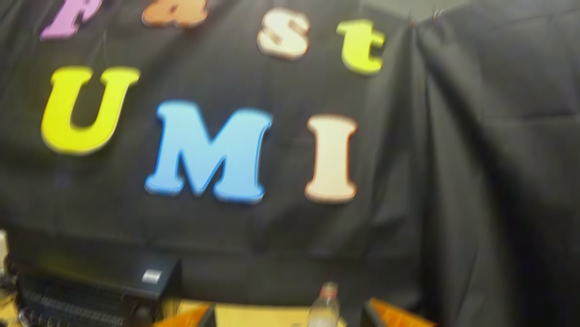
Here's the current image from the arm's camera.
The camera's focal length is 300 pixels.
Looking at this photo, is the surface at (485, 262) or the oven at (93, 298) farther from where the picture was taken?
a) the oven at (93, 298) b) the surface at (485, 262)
b)
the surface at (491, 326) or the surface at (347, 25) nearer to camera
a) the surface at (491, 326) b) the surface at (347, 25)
a)
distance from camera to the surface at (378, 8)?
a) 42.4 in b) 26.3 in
a)
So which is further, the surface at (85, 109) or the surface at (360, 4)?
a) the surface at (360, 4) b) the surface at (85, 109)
a)
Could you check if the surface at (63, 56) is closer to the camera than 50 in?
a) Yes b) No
a)
